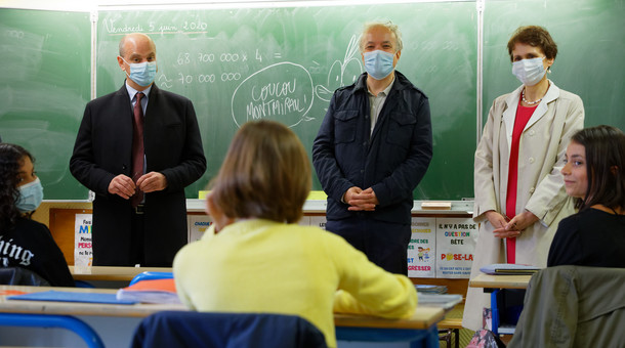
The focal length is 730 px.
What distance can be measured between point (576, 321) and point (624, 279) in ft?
0.64

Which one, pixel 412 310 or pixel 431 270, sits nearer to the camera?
pixel 412 310

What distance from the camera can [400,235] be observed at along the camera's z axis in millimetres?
3459

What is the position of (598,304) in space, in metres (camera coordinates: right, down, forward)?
(0.85, 0.39, 2.16)

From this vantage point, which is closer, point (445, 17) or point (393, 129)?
point (393, 129)

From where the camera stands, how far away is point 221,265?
1598 mm

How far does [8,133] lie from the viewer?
5.08m

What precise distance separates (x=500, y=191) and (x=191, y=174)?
1620mm

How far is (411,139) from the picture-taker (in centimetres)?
360

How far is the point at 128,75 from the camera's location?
12.7 ft

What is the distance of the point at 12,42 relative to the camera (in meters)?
5.10

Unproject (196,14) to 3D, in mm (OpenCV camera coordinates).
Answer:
(-802, -1099, 5039)

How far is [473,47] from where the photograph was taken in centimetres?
471

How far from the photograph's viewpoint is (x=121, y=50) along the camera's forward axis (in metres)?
3.89

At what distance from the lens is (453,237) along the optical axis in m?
4.78

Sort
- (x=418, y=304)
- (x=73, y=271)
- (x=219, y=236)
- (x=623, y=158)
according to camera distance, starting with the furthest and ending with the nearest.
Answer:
(x=73, y=271)
(x=623, y=158)
(x=418, y=304)
(x=219, y=236)

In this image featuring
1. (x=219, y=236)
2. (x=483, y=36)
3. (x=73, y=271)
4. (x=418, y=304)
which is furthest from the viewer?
(x=483, y=36)

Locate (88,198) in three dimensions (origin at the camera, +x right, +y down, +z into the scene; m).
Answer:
(-1.55, 0.17, 5.05)

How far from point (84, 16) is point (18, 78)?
0.63 metres

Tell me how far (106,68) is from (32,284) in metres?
2.83

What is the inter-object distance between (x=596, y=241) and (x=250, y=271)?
129 cm

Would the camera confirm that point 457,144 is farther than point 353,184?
Yes

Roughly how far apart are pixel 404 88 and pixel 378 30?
345mm
